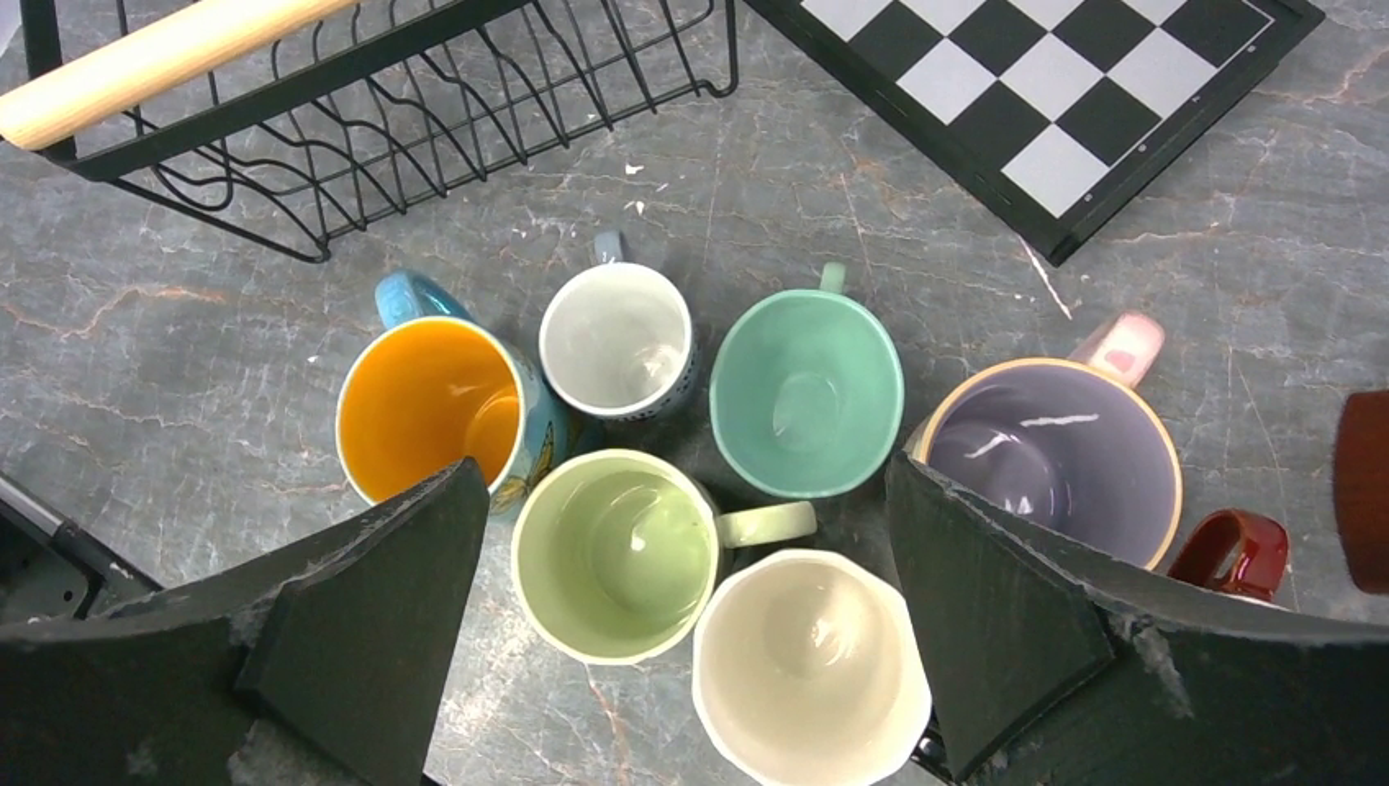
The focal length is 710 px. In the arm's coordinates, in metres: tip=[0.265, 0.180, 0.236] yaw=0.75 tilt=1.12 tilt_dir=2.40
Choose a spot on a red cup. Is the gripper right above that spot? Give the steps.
Red cup: pixel (1242, 536)
Where the gripper would land: (747, 515)
Offset right in the picture ≈ 0.189 m
Offset up in the picture ≈ -0.010 m
Picture right, in the arm's axes = (cos(yaw), sin(yaw)) = (cos(0.75), sin(0.75)) = (0.732, 0.682)
Picture up, in the arm's axes = (-sin(yaw), cos(yaw)) = (-0.682, 0.732)
Move = offset right × picture right + offset up × picture up = 0.189 × (0.732, 0.682) + (-0.010) × (-0.682, 0.732) = (0.145, 0.122) m
Target = tip + move = (0.265, 0.180) + (0.145, 0.122) = (0.410, 0.302) m
Distance to move = √(0.145² + 0.122²) = 0.189 m
Lined up (within 0.02 m)? 0.189 ≥ 0.02, so no
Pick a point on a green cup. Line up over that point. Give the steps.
Green cup: pixel (808, 385)
Where the gripper would land: (747, 515)
Offset right in the picture ≈ 0.028 m
Offset up in the picture ≈ 0.071 m
Picture right, in the arm's axes = (cos(yaw), sin(yaw)) = (cos(0.75), sin(0.75)) = (0.732, 0.682)
Picture up, in the arm's axes = (-sin(yaw), cos(yaw)) = (-0.682, 0.732)
Move = offset right × picture right + offset up × picture up = 0.028 × (0.732, 0.682) + 0.071 × (-0.682, 0.732) = (-0.028, 0.071) m
Target = tip + move = (0.265, 0.180) + (-0.028, 0.071) = (0.237, 0.251) m
Distance to move = √((-0.028)² + 0.071²) = 0.076 m
Lined up before moving (within 0.02 m)? 0.076 ≥ 0.02, so no
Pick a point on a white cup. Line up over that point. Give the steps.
White cup: pixel (619, 356)
Where the gripper would land: (747, 515)
Offset right in the picture ≈ -0.062 m
Offset up in the picture ≈ 0.078 m
Picture right, in the arm's axes = (cos(yaw), sin(yaw)) = (cos(0.75), sin(0.75)) = (0.732, 0.682)
Picture up, in the arm's axes = (-sin(yaw), cos(yaw)) = (-0.682, 0.732)
Move = offset right × picture right + offset up × picture up = -0.062 × (0.732, 0.682) + 0.078 × (-0.682, 0.732) = (-0.099, 0.015) m
Target = tip + move = (0.265, 0.180) + (-0.099, 0.015) = (0.166, 0.195) m
Distance to move = √((-0.099)² + 0.015²) = 0.100 m
Lined up before moving (within 0.02 m)? 0.100 ≥ 0.02, so no
